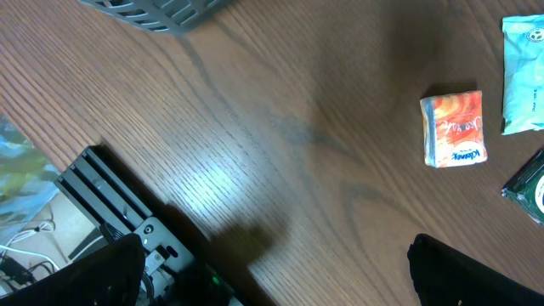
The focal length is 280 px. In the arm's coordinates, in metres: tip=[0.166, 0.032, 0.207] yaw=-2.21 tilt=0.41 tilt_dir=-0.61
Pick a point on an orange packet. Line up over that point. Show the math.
Orange packet: pixel (452, 110)
Going straight down, the gripper lands at: (275, 173)
Offset right in the picture ≈ 0.174 m
Offset up in the picture ≈ 0.068 m
Picture right, in the arm's axes = (cos(yaw), sin(yaw)) = (cos(-2.21), sin(-2.21)) = (-0.597, -0.803)
Picture up, in the arm's axes = (-sin(yaw), cos(yaw)) = (0.803, -0.597)
Move = offset right · picture right + offset up · picture up = 0.174 · (-0.597, -0.803) + 0.068 · (0.803, -0.597) = (-0.049, -0.180) m
Goal = tip + move = (0.166, 0.032) + (-0.049, -0.180) = (0.117, -0.148) m
Length of the move = √((-0.049)² + (-0.180)²) = 0.187 m
Lined up before the move (within 0.02 m)? 0.187 ≥ 0.02, so no
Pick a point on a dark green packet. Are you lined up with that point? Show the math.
Dark green packet: pixel (524, 187)
Going straight down, the gripper lands at: (275, 173)
Offset right in the picture ≈ 0.261 m
Offset up in the picture ≈ -0.009 m
Picture right, in the arm's axes = (cos(yaw), sin(yaw)) = (cos(-2.21), sin(-2.21)) = (-0.597, -0.803)
Picture up, in the arm's axes = (-sin(yaw), cos(yaw)) = (0.803, -0.597)
Move = offset right · picture right + offset up · picture up = 0.261 · (-0.597, -0.803) + (-0.009) · (0.803, -0.597) = (-0.163, -0.204) m
Goal = tip + move = (0.166, 0.032) + (-0.163, -0.204) = (0.003, -0.172) m
Length of the move = √((-0.163)² + (-0.204)²) = 0.261 m
Lined up (within 0.02 m)? 0.261 ≥ 0.02, so no
